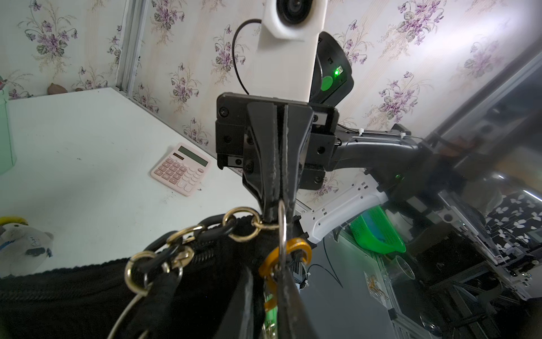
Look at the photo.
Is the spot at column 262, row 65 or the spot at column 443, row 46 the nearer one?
Out of the spot at column 262, row 65 and the spot at column 443, row 46, closest to the camera is the spot at column 262, row 65.
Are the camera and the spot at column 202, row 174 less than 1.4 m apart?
Yes
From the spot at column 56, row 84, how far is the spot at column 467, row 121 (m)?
distance from the spot at column 56, row 84 to the spot at column 467, row 121 is roughly 1.203 m
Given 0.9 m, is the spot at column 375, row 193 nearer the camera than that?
Yes
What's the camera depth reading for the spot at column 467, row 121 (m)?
The camera depth at the spot at column 467, row 121 is 0.555 m.
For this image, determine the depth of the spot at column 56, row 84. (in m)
The spot at column 56, row 84 appears at a camera distance of 0.549 m.
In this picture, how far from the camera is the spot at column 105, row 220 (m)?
The distance between the lens and the spot at column 105, row 220 is 0.383 m.
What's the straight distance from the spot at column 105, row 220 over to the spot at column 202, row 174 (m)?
distance from the spot at column 105, row 220 to the spot at column 202, row 174 is roughly 0.254 m
